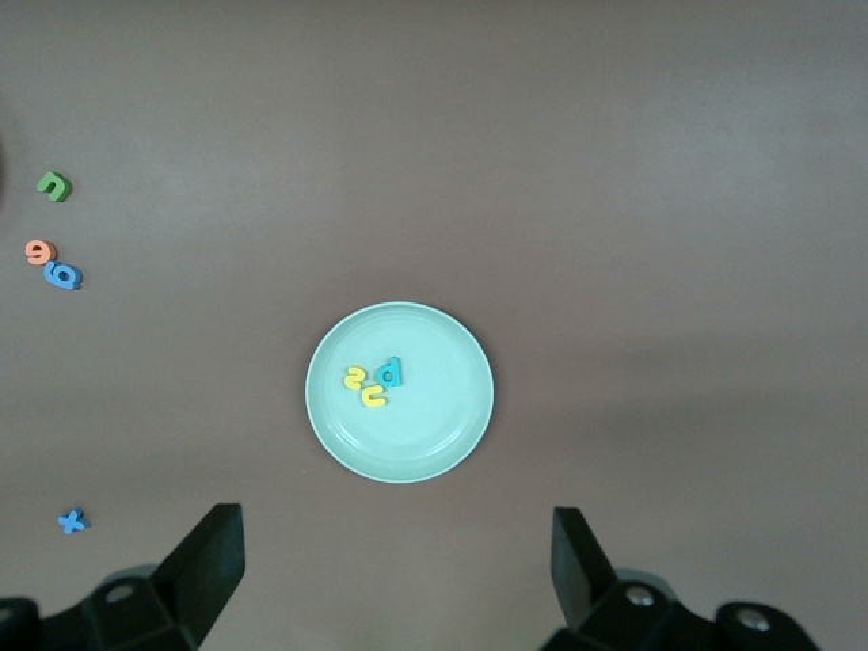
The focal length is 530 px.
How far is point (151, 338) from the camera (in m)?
0.568
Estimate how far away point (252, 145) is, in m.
0.535
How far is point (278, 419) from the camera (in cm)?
58.5
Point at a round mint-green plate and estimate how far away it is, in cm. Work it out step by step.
Location: (408, 440)
Endpoints: (305, 392), (492, 392)
Size in the image = 492 - 305 = 187 px
Physical size ≈ 19.8 cm
Distance = focal length × physical size / size in the image = 530 × 19.8 / 187 = 56.1 cm
